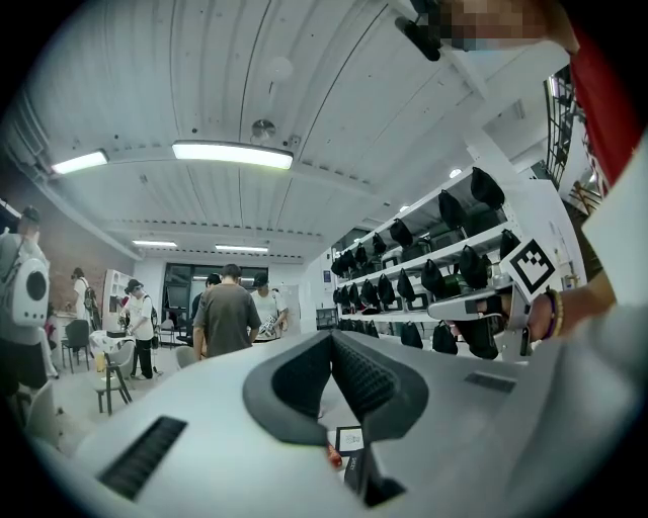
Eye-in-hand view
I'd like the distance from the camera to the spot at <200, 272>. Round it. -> 404 centimetres
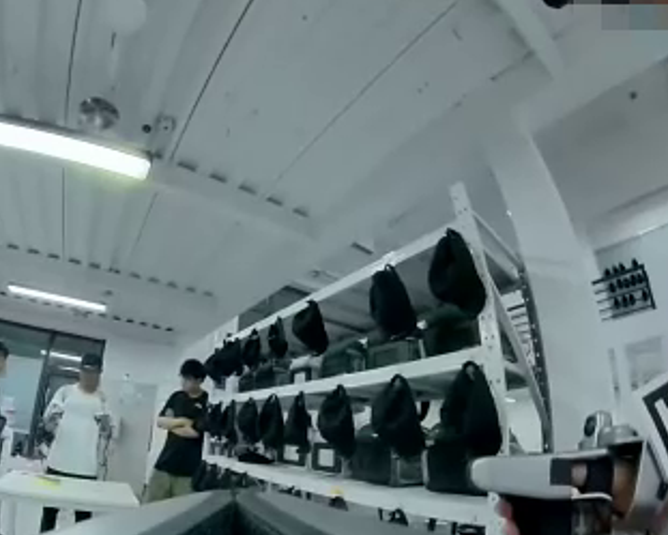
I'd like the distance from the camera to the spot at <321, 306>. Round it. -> 164 centimetres
